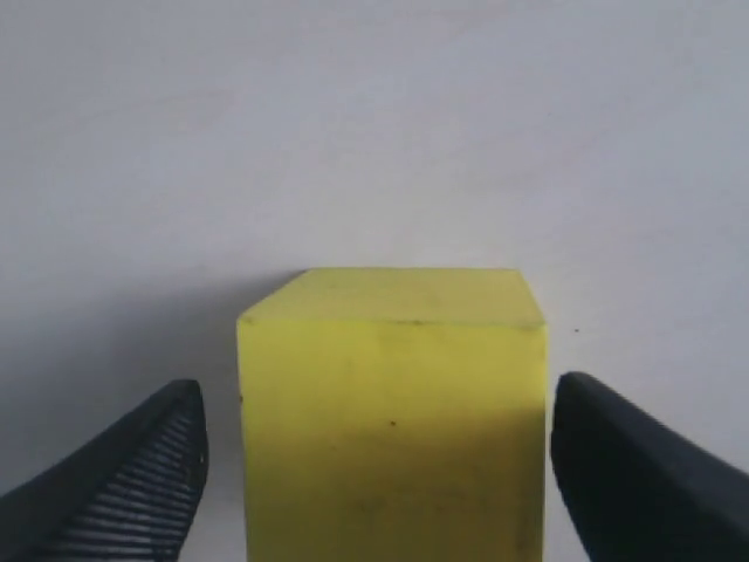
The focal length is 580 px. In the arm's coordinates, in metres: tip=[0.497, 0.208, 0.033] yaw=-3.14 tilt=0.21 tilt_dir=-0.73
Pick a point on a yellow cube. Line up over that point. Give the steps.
Yellow cube: pixel (393, 383)
Going straight down, the gripper lands at: (380, 420)
Error right in the picture ≈ 0.003 m
Error up in the picture ≈ 0.011 m
Picture right, in the arm's axes = (cos(yaw), sin(yaw)) = (cos(-3.14), sin(-3.14)) = (-1.000, -0.002)
Picture up, in the arm's axes = (-sin(yaw), cos(yaw)) = (0.002, -1.000)
Move = error right × picture right + error up × picture up = 0.003 × (-1.000, -0.002) + 0.011 × (0.002, -1.000) = (-0.003, -0.011) m
New position = tip + move = (0.497, 0.208) + (-0.003, -0.011) = (0.494, 0.197) m
Distance to move = √((-0.003)² + (-0.011)²) = 0.011 m
Lined up already (within 0.02 m)? 0.011 < 0.02, so yes
